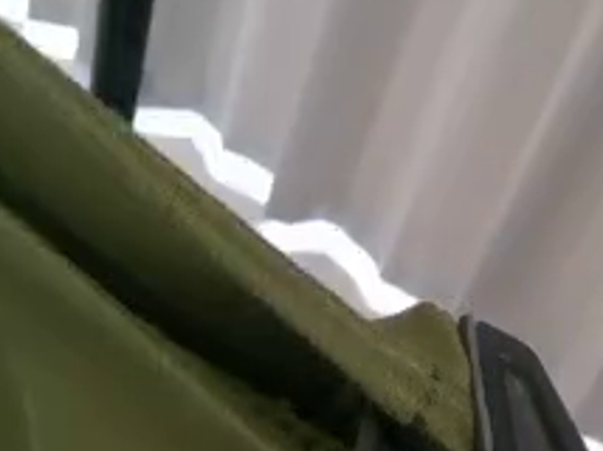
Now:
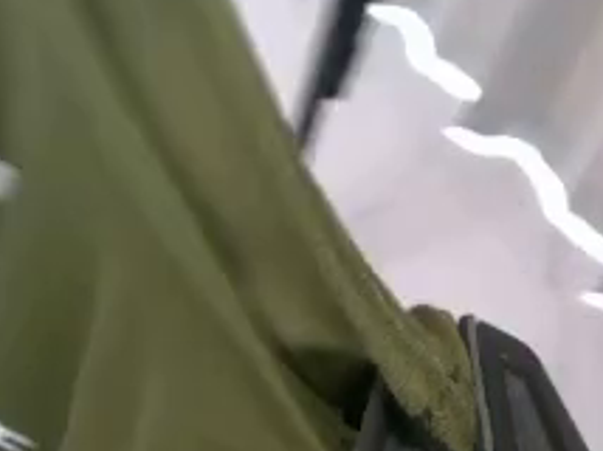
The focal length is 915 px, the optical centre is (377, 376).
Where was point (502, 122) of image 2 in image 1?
[307, 206]
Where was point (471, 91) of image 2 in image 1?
[268, 180]
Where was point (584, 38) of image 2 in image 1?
[369, 120]
